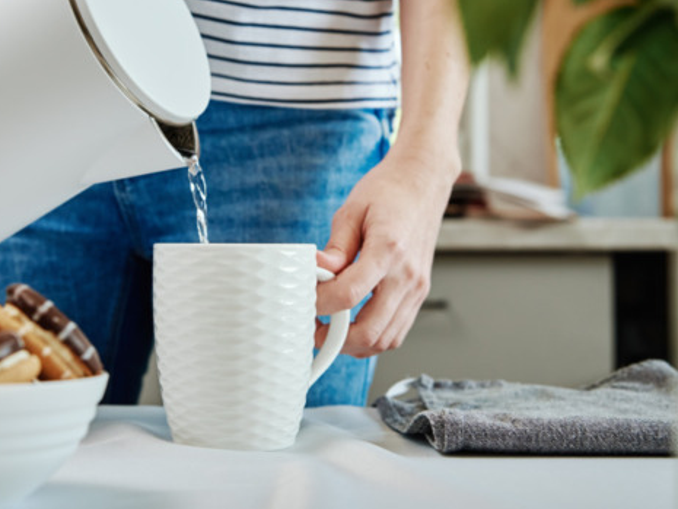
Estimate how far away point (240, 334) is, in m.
0.550
